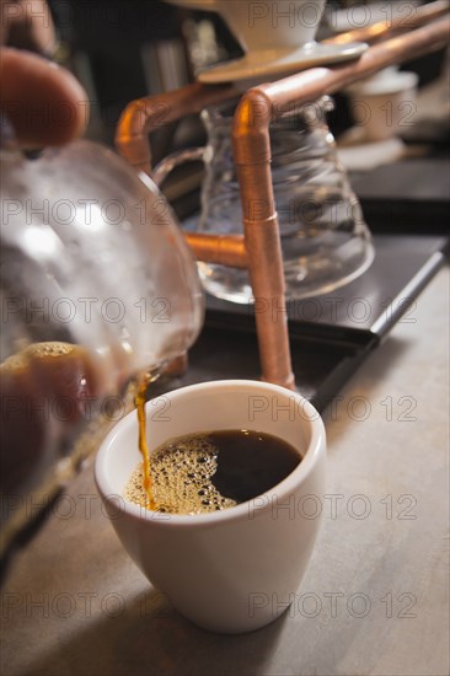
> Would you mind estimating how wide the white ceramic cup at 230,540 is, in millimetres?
91 mm
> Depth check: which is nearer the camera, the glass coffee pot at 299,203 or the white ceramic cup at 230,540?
the white ceramic cup
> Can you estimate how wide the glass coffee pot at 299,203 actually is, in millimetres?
124 mm
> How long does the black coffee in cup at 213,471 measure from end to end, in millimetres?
70 mm
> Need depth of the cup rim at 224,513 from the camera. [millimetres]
365 mm
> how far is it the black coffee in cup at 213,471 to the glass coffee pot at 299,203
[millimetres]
213 mm
